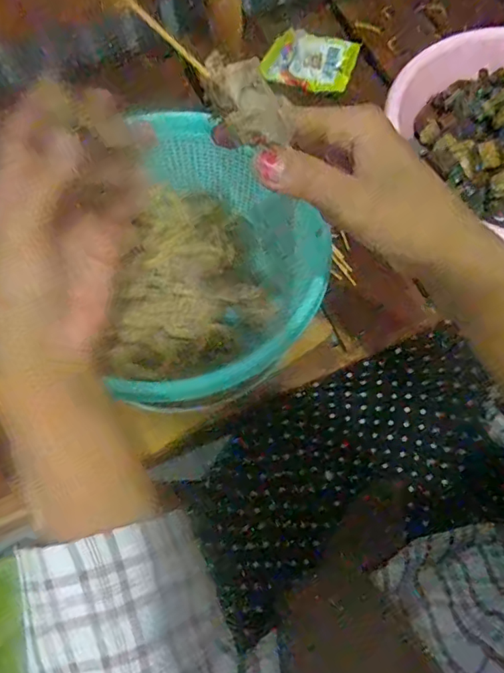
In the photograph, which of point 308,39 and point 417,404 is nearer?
point 417,404

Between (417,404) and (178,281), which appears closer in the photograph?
(417,404)

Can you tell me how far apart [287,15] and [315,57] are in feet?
0.174

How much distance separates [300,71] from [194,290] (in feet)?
1.117

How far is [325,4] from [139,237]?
35.8 centimetres

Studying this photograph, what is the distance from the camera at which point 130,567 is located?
28.2cm

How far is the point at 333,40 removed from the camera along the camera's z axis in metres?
0.577

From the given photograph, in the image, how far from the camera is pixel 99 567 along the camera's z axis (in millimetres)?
276

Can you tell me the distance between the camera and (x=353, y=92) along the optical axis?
60.7 centimetres

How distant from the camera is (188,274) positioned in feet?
1.381

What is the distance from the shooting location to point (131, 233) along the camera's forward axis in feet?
1.355

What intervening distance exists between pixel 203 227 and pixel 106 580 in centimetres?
27.4

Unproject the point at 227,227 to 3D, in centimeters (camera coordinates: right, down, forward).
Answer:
(-2.1, -9.2, 43.6)

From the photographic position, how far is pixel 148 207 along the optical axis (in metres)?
0.418

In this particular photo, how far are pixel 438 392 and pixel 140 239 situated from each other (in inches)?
10.14

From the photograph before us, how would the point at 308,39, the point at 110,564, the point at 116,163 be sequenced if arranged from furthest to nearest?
the point at 308,39 → the point at 116,163 → the point at 110,564

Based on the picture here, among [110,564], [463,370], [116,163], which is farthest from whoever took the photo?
[116,163]

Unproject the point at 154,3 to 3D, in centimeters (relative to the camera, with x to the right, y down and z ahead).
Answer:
(-10.0, -33.9, 52.4)

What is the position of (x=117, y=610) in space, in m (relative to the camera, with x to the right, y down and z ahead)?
(-0.072, 0.146, 0.276)

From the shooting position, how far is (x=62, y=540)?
0.894 ft

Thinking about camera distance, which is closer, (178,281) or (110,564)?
(110,564)

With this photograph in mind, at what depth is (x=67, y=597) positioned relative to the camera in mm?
274

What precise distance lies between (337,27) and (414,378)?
0.422 meters
